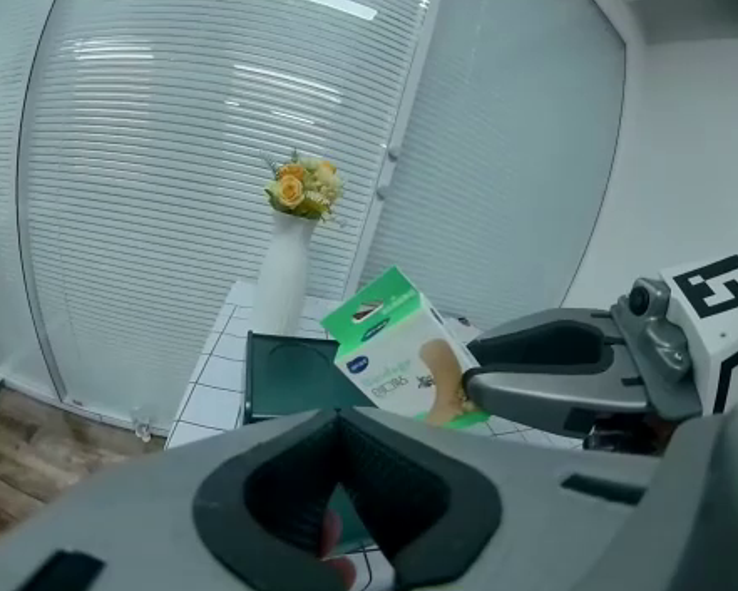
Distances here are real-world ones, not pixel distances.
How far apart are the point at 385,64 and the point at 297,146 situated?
0.331 m

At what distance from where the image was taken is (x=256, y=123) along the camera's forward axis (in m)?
0.504

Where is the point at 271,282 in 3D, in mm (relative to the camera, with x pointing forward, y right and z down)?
(394, -159, -22)

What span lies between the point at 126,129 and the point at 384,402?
2.668 feet

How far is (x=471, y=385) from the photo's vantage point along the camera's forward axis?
0.473ft

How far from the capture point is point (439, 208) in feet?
2.442

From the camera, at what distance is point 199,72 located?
1.315 ft

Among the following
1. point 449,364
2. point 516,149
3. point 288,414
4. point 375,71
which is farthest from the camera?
point 516,149

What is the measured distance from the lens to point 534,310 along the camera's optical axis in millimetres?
1084

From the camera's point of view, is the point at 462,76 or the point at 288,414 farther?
the point at 462,76

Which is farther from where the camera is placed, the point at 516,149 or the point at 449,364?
the point at 516,149

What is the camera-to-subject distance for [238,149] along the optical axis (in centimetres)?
51.5

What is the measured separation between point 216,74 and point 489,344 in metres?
0.760

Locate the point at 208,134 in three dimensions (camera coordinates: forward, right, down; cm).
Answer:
(47.5, -38.3, -39.8)

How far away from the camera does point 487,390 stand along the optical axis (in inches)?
5.38

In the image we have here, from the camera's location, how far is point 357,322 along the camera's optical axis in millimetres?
166

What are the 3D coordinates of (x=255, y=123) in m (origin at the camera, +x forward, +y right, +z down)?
(0.502, -0.268, -0.426)

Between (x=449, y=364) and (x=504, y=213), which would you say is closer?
(x=449, y=364)

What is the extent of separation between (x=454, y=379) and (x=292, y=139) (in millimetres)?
639

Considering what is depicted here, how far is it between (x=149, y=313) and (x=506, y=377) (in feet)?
2.830

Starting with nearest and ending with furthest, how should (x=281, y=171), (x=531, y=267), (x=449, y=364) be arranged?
(x=449, y=364) < (x=281, y=171) < (x=531, y=267)

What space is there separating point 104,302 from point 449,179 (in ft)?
3.705

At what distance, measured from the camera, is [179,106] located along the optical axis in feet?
1.375
